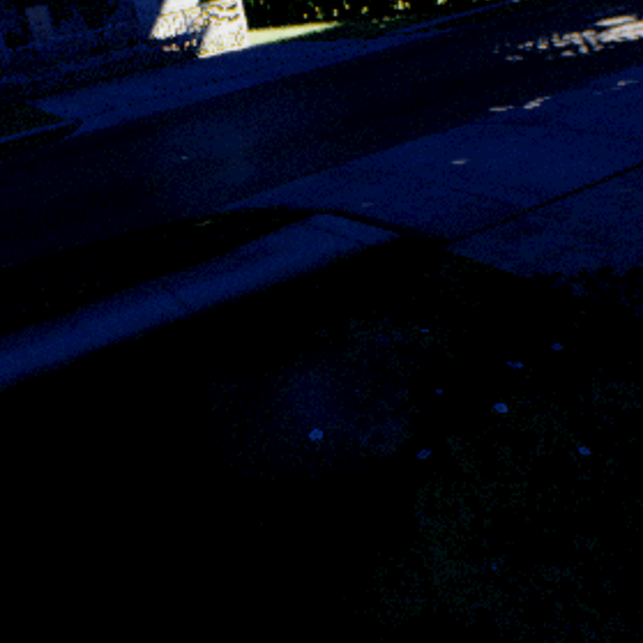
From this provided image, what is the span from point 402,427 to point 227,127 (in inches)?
421

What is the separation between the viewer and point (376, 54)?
19.2 m

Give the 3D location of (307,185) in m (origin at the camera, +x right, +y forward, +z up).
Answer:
(-0.19, 8.93, 1.69)

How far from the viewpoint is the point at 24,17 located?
30911 millimetres

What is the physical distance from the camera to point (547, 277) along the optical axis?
5518 mm

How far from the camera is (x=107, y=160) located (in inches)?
517

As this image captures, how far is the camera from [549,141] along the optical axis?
8619 mm

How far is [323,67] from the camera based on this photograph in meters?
18.9

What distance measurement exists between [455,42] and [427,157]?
35.3ft

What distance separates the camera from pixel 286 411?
4.50 meters

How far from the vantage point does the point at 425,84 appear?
45.6 feet

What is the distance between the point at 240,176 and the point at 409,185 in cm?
294

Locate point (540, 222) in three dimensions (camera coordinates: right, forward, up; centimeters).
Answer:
(190, 661, 90)

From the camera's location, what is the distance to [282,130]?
41.0 feet

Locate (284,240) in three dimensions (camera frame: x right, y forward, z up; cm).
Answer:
(-38, 712, 80)
